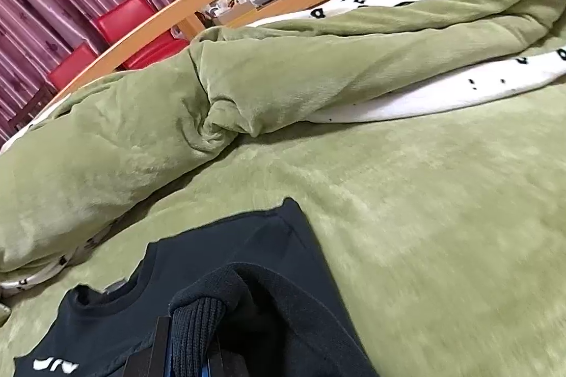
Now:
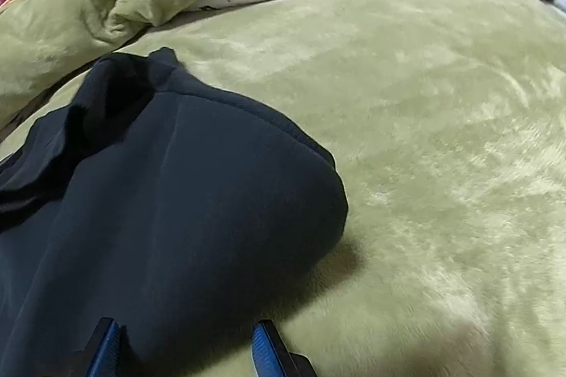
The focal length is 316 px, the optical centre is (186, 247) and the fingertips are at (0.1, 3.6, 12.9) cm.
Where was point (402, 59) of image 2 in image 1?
[503, 245]
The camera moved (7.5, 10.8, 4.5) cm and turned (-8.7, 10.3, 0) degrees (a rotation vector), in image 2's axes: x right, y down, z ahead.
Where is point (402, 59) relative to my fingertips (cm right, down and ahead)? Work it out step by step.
Same point in image 1: (503, 245)
Lens distortion: too large to triangulate
Depth by eye: about 15.9 cm
Right of the camera: about 15.9 cm
Down from the camera: about -13.8 cm
Offset = (right, down, depth) - fingertips = (15.9, -13.8, 15.9) - (0.1, 3.6, 12.9) = (15.8, -17.4, 3.0) cm
Would closing now pinch that exact spot? no
